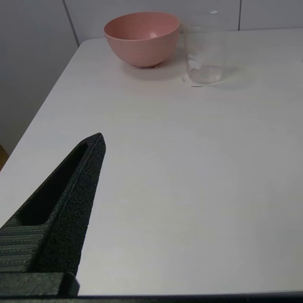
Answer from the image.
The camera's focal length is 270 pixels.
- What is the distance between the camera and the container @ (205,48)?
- 445 mm
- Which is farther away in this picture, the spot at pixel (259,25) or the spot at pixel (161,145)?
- The spot at pixel (259,25)
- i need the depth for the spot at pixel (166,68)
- 545 mm
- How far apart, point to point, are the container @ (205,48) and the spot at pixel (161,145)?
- 188 mm
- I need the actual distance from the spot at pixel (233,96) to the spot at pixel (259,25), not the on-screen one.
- 303 mm
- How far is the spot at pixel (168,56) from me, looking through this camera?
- 539 mm
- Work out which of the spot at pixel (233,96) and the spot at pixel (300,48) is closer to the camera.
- The spot at pixel (233,96)
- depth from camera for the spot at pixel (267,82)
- 464 mm
